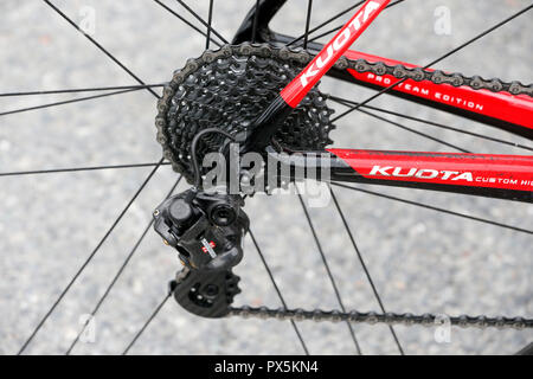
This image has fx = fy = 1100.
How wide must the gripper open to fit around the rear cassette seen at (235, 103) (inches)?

4.3

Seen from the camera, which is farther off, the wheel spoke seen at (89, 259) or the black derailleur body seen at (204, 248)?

wheel spoke

